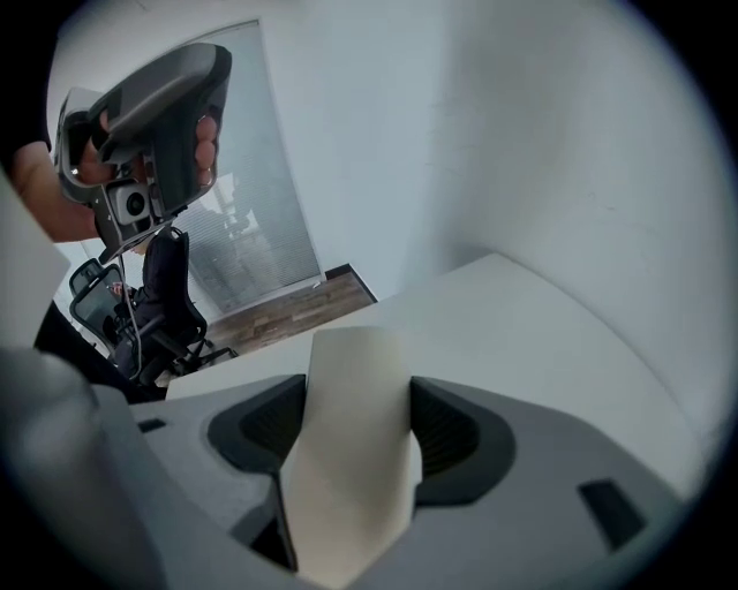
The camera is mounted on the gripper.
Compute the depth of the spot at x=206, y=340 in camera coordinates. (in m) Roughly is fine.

1.25

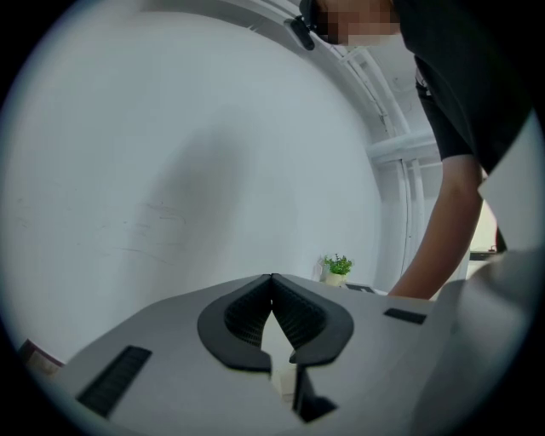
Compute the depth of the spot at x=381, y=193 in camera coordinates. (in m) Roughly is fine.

1.40

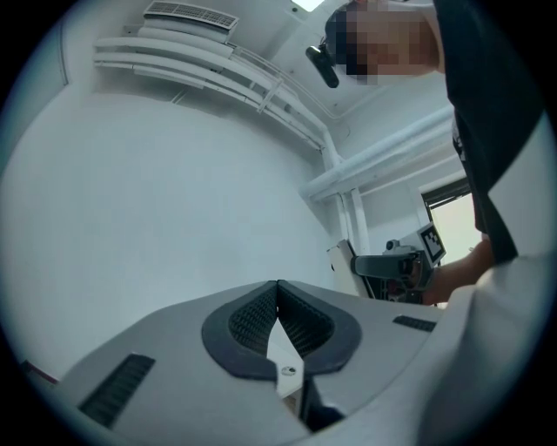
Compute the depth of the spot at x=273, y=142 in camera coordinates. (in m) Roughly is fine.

1.47

